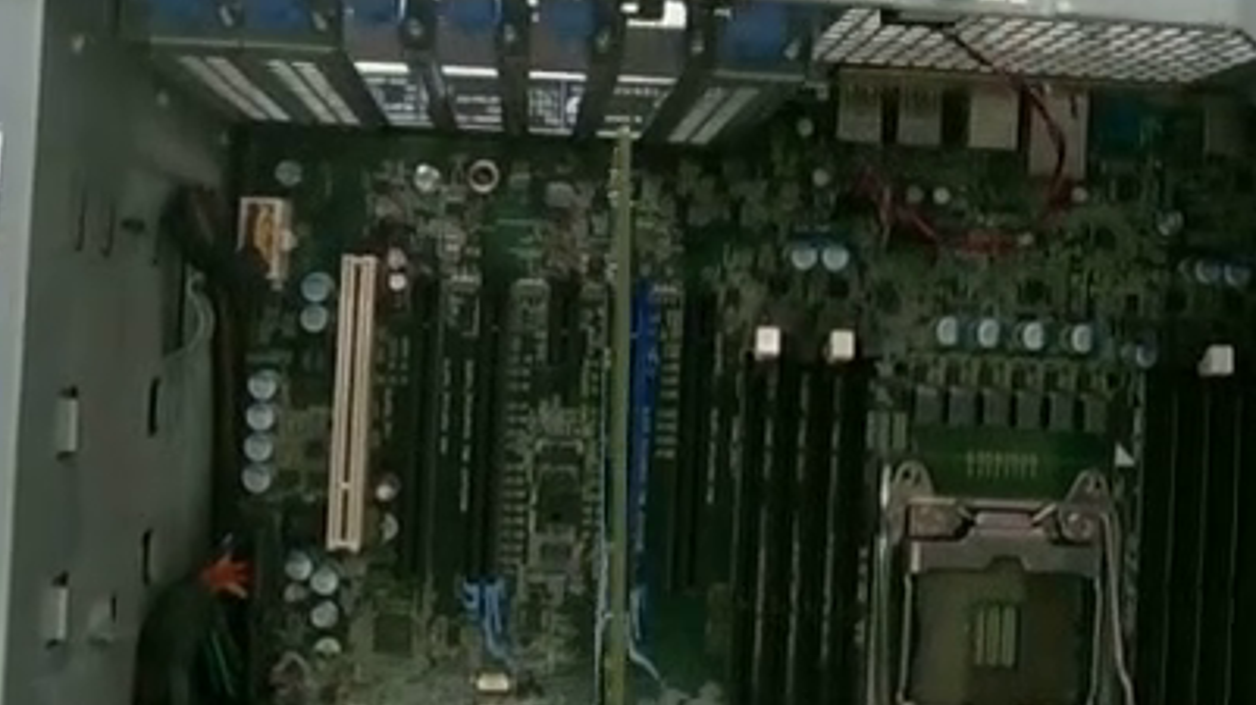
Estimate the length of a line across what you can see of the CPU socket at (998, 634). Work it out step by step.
Physical size ≈ 7.7 cm
Edges: (873, 628), (1123, 640)
Apparent size = √((1123 − 873)² + (640 − 628)²) = 250 px
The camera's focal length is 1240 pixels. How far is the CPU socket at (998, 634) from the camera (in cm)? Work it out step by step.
Distance from the camera = focal length × physical size ÷ apparent size = 1240 × 7.7 ÷ 250 = 38.2 cm
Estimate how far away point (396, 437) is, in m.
0.371
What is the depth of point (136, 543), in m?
0.303
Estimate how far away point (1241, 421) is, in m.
0.375
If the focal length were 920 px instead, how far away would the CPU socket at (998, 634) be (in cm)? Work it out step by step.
Distance from the camera = focal length × physical size ÷ apparent size = 920 × 7.7 ÷ 250 = 28.3 cm
